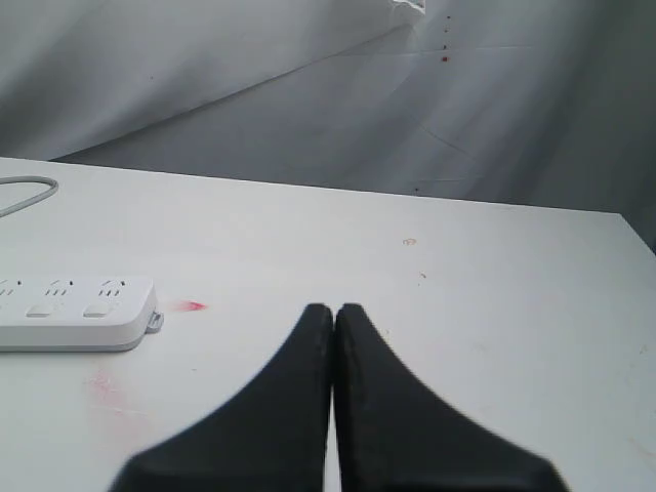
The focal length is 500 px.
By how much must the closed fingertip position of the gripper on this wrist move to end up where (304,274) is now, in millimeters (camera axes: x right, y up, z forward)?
(-25, -16, 390)

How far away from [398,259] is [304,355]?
463 mm

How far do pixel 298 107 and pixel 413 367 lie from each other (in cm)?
69.1

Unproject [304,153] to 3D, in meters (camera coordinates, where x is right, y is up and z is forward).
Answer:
(-0.046, 0.146, 1.023)

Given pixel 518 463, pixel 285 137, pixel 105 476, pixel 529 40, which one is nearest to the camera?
pixel 518 463

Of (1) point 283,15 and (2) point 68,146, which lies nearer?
(1) point 283,15

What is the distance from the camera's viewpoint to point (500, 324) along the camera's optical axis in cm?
45.6

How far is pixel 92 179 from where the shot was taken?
689 millimetres

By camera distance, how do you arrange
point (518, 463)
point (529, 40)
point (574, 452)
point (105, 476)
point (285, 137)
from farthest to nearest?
point (285, 137), point (529, 40), point (574, 452), point (105, 476), point (518, 463)

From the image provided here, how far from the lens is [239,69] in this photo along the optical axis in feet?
3.17

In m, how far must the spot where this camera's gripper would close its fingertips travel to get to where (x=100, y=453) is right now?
0.27

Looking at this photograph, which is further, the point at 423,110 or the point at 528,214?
the point at 423,110

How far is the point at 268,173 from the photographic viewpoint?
1048 mm

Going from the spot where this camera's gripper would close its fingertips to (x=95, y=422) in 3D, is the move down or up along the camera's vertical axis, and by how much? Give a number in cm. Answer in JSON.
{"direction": "down", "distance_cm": 9.7}

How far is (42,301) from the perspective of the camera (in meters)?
0.39

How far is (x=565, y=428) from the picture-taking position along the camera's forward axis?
1.165ft

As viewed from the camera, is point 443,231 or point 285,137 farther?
point 285,137

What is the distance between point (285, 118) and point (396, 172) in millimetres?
247

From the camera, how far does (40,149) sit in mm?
1074

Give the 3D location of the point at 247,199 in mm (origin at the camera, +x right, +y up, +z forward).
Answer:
(-105, 34, 661)

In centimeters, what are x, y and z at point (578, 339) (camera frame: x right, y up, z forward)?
(21.7, -9.9, 44.2)

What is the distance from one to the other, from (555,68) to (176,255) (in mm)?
756

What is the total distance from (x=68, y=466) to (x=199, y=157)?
31.53 inches

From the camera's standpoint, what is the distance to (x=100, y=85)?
100.3cm

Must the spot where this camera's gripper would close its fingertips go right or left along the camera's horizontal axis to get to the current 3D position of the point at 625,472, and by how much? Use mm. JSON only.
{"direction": "right", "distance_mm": 189}

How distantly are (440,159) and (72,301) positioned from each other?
0.77 m

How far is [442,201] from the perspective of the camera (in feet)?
2.25
